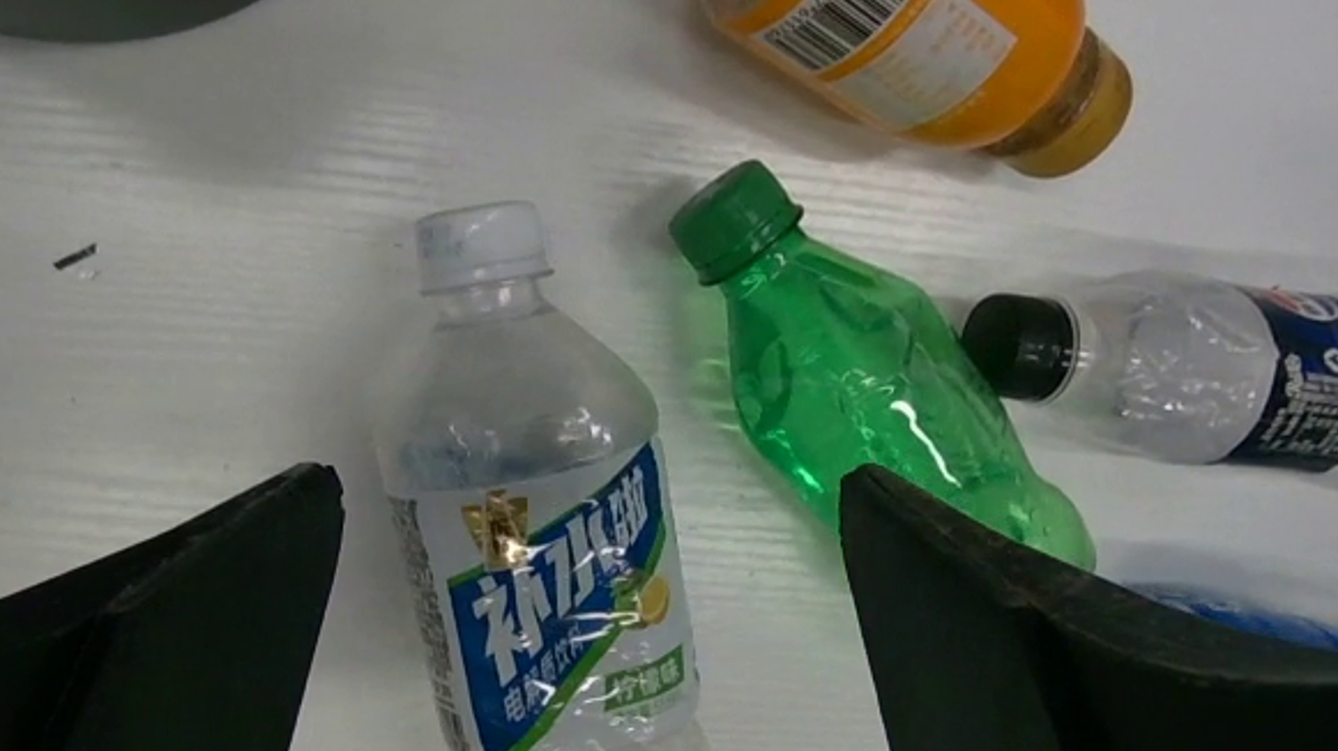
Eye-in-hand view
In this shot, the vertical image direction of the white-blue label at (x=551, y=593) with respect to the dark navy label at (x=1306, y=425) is down.
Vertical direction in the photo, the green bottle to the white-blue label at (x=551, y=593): down.
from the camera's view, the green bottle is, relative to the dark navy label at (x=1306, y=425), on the left.
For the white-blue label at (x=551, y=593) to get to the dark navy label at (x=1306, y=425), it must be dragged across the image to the right.
